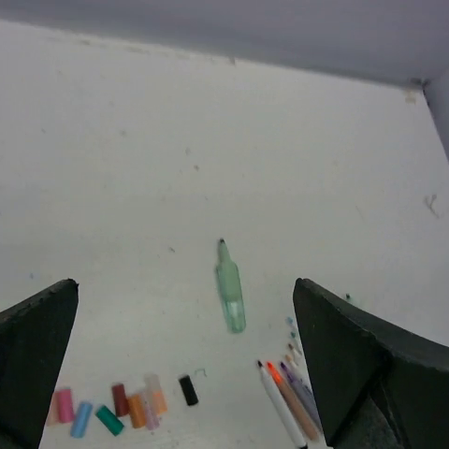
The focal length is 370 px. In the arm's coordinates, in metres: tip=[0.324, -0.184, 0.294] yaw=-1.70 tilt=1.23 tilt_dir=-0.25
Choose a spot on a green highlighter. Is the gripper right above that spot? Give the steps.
Green highlighter: at (226, 270)
Where the gripper would land: (118, 338)
Error right in the picture ≈ 0.125 m
Error up in the picture ≈ 0.085 m
Picture right, in the arm's axes = (cos(yaw), sin(yaw)) = (cos(-1.70), sin(-1.70)) = (-0.129, -0.992)
Picture up, in the arm's axes = (-sin(yaw), cos(yaw)) = (0.992, -0.129)
Move = error right * picture right + error up * picture up = 0.125 * (-0.129, -0.992) + 0.085 * (0.992, -0.129) = (0.068, -0.135) m
New position = tip + move = (0.324, -0.184) + (0.068, -0.135) = (0.392, -0.319) m
Length of the move = sqrt(0.068^2 + (-0.135)^2) = 0.151 m
Lined up (within 0.02 m)? 0.151 >= 0.02, so no
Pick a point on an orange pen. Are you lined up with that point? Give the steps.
Orange pen: at (295, 406)
Where the gripper would land: (118, 338)
Error right in the picture ≈ 0.215 m
Error up in the picture ≈ -0.074 m
Picture right, in the arm's axes = (cos(yaw), sin(yaw)) = (cos(-1.70), sin(-1.70)) = (-0.129, -0.992)
Picture up, in the arm's axes = (-sin(yaw), cos(yaw)) = (0.992, -0.129)
Move = error right * picture right + error up * picture up = 0.215 * (-0.129, -0.992) + (-0.074) * (0.992, -0.129) = (-0.101, -0.204) m
New position = tip + move = (0.324, -0.184) + (-0.101, -0.204) = (0.223, -0.388) m
Length of the move = sqrt((-0.101)^2 + (-0.204)^2) = 0.228 m
Lined up (within 0.02 m)? 0.228 >= 0.02, so no
